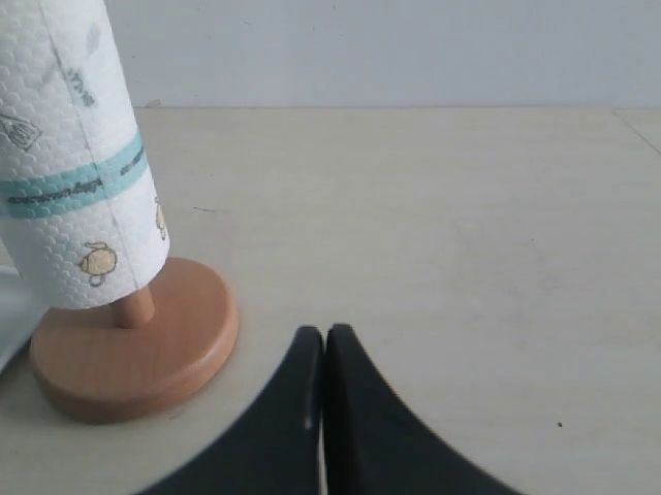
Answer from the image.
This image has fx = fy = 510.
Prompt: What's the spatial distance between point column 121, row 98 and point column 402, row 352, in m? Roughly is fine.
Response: roughly 0.22 meters

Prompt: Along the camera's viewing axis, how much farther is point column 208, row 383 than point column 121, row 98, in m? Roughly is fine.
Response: roughly 0.09 meters

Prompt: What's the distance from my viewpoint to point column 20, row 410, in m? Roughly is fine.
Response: roughly 0.30 meters

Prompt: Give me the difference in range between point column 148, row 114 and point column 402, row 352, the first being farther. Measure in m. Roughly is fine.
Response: roughly 0.32 meters

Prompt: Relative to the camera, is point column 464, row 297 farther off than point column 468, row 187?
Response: no

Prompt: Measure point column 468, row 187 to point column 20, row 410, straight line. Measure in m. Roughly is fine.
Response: roughly 0.40 meters

